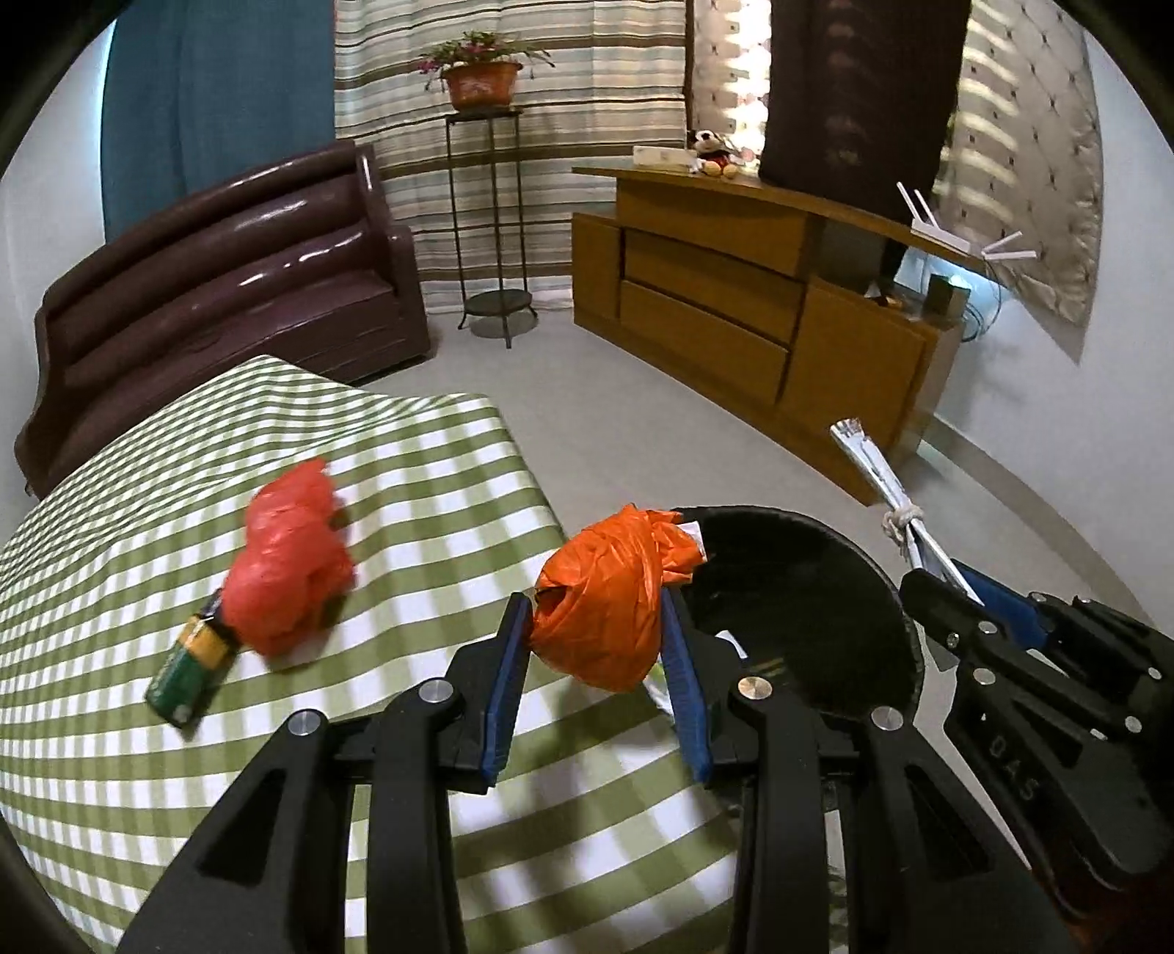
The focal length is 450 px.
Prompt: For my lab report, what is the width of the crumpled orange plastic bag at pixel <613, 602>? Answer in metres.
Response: Around 0.031 metres.

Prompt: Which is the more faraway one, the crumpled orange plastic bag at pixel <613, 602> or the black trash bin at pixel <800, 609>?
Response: The black trash bin.

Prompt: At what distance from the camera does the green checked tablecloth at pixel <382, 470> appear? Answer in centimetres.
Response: Around 23.3 centimetres.

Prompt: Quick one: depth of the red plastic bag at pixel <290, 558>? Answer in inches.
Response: Around 5.9 inches.

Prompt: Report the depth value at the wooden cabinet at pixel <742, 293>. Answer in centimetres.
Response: Around 105.9 centimetres.

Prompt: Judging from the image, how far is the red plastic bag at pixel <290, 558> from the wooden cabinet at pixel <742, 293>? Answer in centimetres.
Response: Around 118.2 centimetres.

